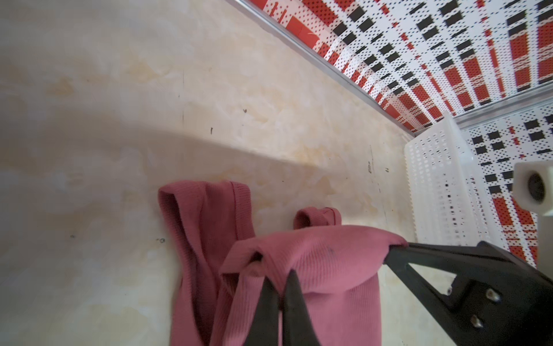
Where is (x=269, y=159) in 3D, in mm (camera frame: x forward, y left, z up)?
(220, 12, 12)

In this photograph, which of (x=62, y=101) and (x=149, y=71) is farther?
(x=149, y=71)

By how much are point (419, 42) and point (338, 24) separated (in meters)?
0.174

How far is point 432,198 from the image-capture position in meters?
0.409

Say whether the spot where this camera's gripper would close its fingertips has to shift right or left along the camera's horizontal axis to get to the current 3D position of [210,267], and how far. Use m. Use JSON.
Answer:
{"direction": "left", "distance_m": 0.051}

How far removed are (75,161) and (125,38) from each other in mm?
101

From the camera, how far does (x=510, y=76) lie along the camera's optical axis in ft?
1.492

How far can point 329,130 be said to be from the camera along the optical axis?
1.025 feet

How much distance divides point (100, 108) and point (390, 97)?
0.594 m

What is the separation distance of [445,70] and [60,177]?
64.7 centimetres

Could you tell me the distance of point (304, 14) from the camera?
0.332m

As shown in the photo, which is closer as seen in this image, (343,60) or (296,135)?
(296,135)

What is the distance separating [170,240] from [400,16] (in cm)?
46.0

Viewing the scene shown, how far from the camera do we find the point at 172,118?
0.539ft

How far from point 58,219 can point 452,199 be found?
0.527 meters

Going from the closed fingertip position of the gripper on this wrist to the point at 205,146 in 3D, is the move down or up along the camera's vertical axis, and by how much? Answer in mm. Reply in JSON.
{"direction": "up", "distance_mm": 72}

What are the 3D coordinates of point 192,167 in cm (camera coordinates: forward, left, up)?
(16.5, 7.5, 0.3)

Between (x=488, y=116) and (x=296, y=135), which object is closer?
(x=296, y=135)

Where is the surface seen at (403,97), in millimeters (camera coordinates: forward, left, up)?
(527, -334, 186)

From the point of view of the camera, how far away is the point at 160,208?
0.143m

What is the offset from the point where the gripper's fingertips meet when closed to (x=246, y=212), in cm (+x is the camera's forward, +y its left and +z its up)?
(7.6, 2.9, 1.7)

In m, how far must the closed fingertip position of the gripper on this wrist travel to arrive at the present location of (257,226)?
0.099

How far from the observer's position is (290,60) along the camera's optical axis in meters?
0.291

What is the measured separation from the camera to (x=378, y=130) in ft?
1.432

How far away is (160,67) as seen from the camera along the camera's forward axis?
0.553ft

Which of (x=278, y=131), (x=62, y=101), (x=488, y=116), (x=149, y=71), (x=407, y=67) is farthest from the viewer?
(x=488, y=116)

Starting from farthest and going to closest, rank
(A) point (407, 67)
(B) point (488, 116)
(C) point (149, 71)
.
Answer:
(B) point (488, 116) > (A) point (407, 67) > (C) point (149, 71)
